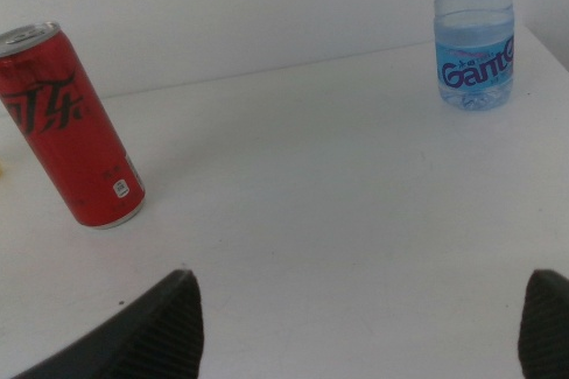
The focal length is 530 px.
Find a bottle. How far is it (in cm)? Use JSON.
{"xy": [475, 13], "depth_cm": 41.8}
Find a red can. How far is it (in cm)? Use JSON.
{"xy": [32, 65], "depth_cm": 34.1}
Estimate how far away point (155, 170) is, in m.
0.47
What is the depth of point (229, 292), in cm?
33.2
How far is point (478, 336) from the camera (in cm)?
27.4
